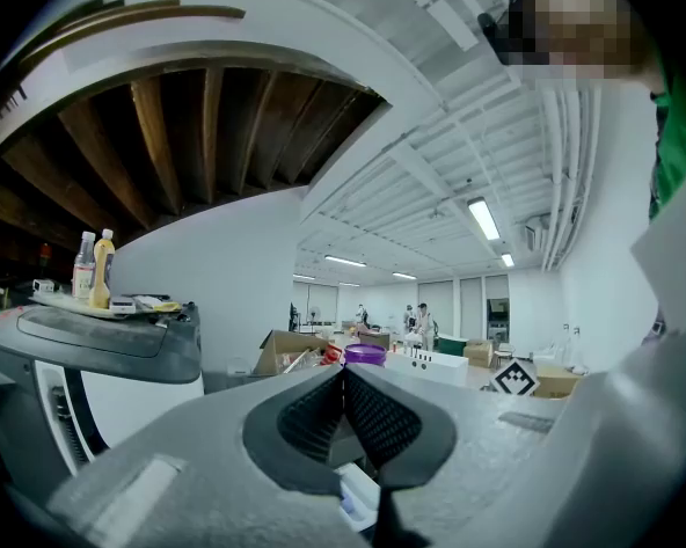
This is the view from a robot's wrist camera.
Of the surface at x=505, y=257 and the surface at x=425, y=287, which sits deeper in the scene?
The surface at x=425, y=287
Estimate the camera's range to the surface at x=279, y=267.
1.75 m
how much further back is the surface at x=502, y=212 compared to the surface at x=196, y=236
0.58 m
Looking at this photo, would you say the surface at x=258, y=180 is nearer to the camera than the surface at x=303, y=286?
Yes
I'm wondering how far the surface at x=258, y=180 is from the surface at x=425, y=287.
5.28 m
how far the surface at x=505, y=257 from the surface at x=303, y=286
5.39 m
